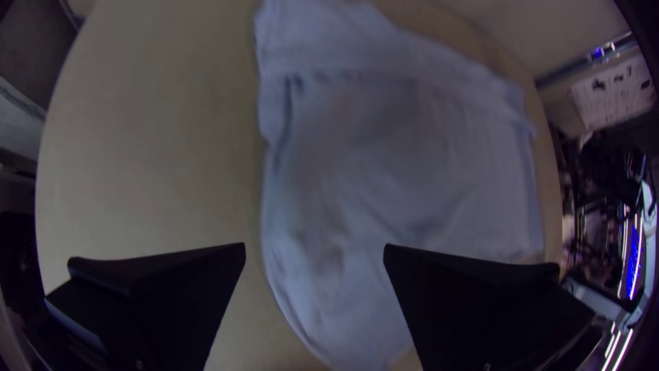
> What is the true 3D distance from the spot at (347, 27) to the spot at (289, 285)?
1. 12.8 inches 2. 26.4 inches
1
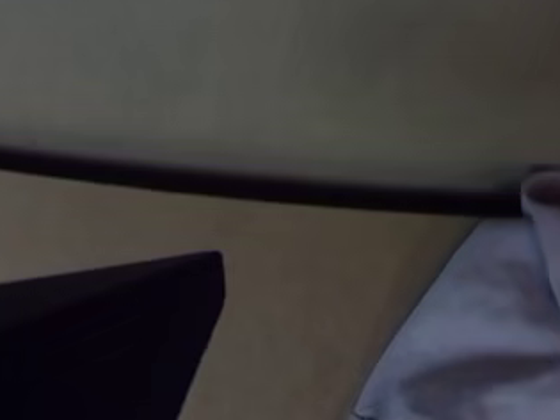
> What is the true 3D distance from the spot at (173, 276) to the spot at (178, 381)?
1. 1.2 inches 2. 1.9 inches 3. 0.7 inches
3
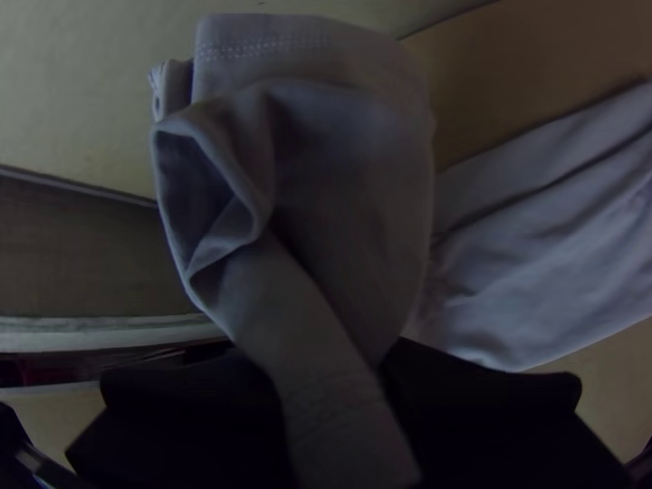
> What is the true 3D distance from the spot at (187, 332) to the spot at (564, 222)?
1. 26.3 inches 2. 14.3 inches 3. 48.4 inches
1
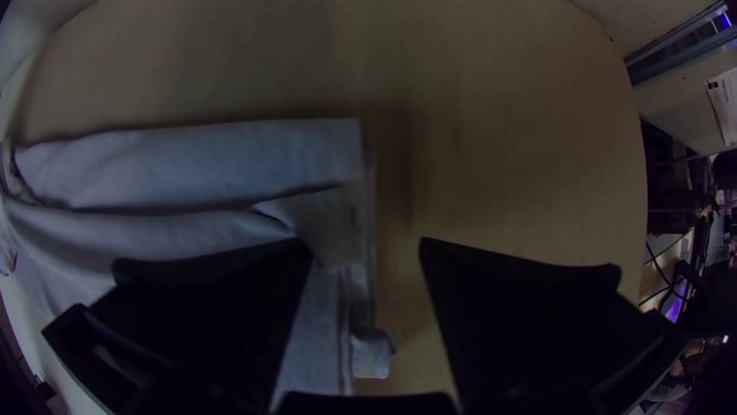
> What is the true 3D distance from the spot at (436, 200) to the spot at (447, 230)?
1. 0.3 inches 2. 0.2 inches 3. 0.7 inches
3
